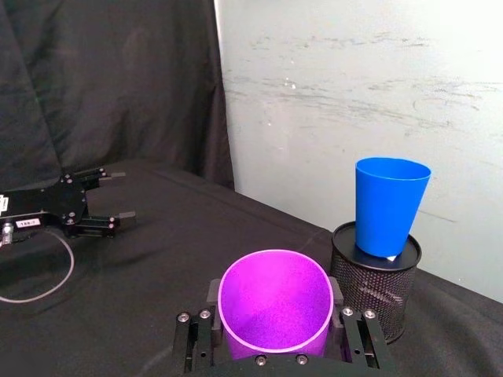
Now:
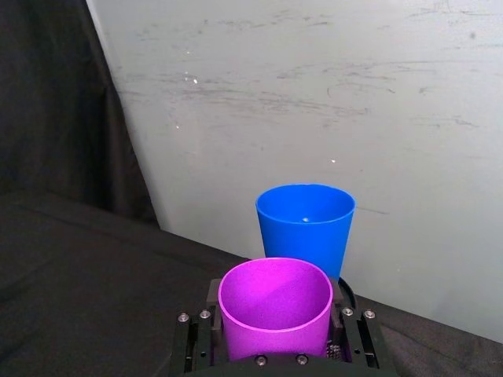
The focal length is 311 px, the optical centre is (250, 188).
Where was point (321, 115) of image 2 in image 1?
[405, 124]
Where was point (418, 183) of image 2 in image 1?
[491, 195]
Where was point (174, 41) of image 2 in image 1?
[281, 51]
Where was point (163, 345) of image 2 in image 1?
hidden
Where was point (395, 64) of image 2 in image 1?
[483, 84]
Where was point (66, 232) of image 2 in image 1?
[179, 190]
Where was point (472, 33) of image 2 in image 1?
out of view
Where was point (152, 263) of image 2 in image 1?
[247, 220]
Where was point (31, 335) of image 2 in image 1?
[162, 248]
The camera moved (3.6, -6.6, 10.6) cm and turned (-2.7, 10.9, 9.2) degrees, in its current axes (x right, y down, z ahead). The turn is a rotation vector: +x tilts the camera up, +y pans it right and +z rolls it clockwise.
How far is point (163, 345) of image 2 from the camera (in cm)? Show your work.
Same point in image 1: hidden, so can't triangulate
Estimated depth ≈ 31.5 cm
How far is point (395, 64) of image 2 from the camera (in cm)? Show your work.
Same point in image 1: (483, 84)
Lens distortion: small
Without the rotation = (483, 84) rotated by (2.7, -10.9, -9.2) degrees = (387, 51)
Shift in y = 51 - 64 = -13 px
Pixels from centre = 51 - 188 = -137 px
Depth = (focal length × move down - pixels from centre × move ahead) / shift = (311 × (-6.6) - (-137) × 10.6) / (-13) = (-2052.6 - (-1452.2)) / (-13) = -600.4 / (-13) = 46.2 cm
